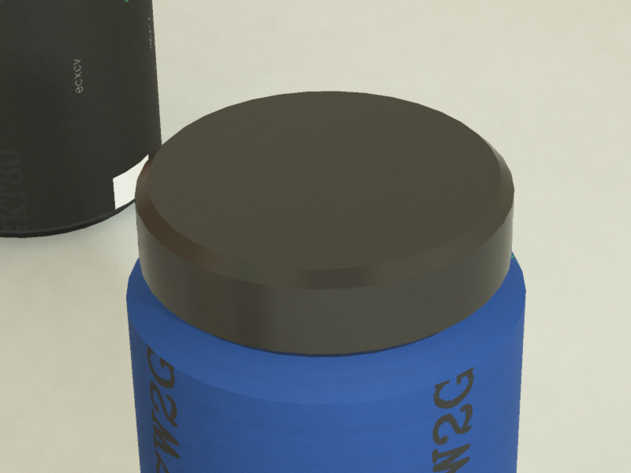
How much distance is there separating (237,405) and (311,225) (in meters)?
0.028

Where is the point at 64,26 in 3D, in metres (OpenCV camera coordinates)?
(-0.065, -0.054, 0.493)

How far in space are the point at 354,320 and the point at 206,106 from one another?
0.331 meters

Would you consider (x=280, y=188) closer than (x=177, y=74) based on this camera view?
Yes

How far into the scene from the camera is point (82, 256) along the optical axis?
51.8 centimetres

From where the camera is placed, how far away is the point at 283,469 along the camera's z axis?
0.278 meters

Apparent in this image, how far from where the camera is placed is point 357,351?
0.270 metres

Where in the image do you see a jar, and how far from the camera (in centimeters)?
(326,292), 26.4 centimeters

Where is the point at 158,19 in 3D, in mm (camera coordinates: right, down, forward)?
(-53, -73, 644)

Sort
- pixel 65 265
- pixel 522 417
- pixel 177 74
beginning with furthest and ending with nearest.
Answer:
pixel 177 74
pixel 65 265
pixel 522 417

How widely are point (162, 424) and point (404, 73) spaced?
333 millimetres

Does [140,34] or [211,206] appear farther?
[140,34]

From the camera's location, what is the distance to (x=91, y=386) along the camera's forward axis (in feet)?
1.535

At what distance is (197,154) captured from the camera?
0.958 feet

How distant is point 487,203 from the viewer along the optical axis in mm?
278

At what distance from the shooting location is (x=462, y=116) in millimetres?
583

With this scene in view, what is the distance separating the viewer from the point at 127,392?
1.528ft
